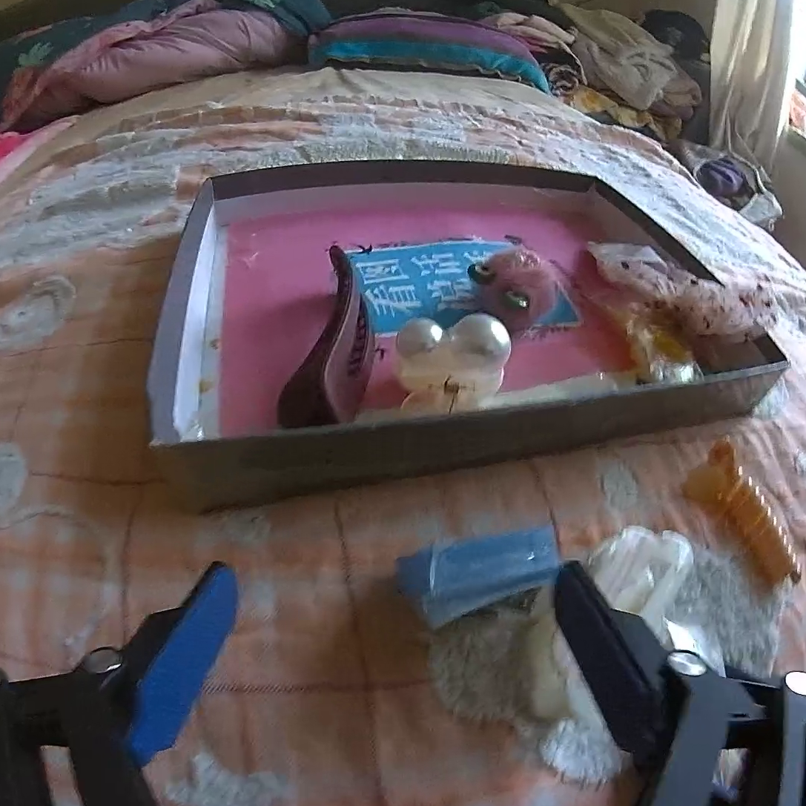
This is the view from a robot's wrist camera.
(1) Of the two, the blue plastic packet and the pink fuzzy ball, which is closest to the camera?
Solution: The blue plastic packet
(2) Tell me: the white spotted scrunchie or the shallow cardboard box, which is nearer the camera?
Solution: The shallow cardboard box
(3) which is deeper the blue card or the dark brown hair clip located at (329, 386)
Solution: The blue card
